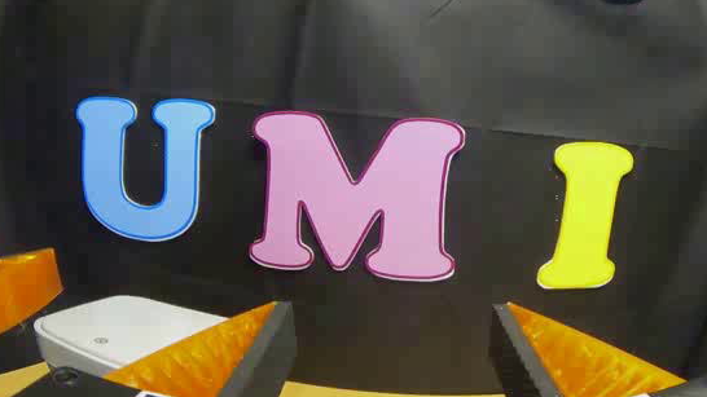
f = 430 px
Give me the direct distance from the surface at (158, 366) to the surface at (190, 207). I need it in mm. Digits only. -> 649
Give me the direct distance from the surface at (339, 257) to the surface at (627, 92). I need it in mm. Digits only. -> 636
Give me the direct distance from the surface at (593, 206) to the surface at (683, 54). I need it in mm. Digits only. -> 453
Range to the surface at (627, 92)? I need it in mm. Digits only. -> 634
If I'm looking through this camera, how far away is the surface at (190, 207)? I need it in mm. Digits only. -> 703
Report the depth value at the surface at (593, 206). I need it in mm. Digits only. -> 643
